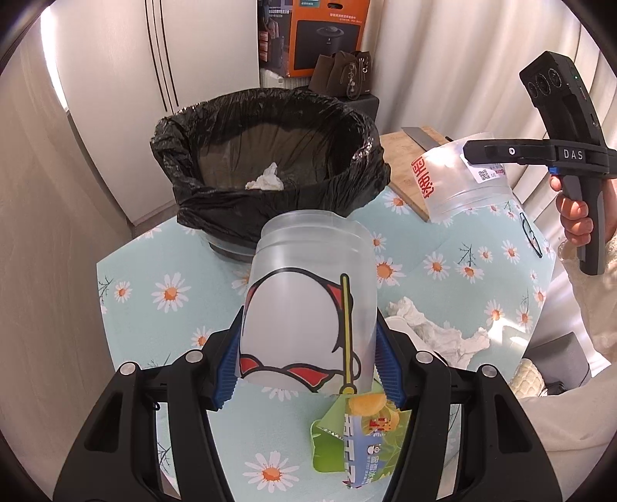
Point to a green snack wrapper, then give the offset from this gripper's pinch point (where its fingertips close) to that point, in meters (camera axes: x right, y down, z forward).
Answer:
[363, 436], offset (0.055, 0.151, 0.049)

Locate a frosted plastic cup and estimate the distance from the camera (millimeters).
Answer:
(309, 301), 81 millimeters

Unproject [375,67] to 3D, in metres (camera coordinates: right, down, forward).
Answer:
(0.345, -0.931, 0.909)

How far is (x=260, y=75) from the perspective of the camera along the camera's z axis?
41.50 inches

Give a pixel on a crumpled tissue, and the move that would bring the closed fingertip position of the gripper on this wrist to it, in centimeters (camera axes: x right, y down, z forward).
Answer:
(266, 180), offset (-6.4, -14.4, 22.3)

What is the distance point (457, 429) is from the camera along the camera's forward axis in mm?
220

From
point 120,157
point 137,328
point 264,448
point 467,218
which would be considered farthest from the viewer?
point 120,157

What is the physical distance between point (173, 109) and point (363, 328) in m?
1.305

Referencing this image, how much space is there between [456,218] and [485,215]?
11.2 cm

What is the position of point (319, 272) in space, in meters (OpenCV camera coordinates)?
(0.004, 0.008, 0.087)

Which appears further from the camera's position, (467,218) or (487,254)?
(467,218)

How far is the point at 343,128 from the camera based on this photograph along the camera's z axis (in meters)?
0.289

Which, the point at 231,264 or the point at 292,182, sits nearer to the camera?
the point at 231,264

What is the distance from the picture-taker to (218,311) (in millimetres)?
306

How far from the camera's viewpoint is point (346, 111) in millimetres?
273

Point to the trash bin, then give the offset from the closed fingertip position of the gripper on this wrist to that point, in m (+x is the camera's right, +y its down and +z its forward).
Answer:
(270, 155), offset (-0.065, -0.201, 0.256)

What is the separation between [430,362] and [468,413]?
0.026 metres

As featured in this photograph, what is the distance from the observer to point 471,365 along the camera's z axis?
0.897 ft

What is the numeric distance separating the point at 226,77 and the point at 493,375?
1.377m

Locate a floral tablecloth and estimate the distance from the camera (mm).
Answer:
[174, 294], 314 mm

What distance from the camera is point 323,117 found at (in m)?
0.308

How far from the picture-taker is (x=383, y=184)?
241 mm
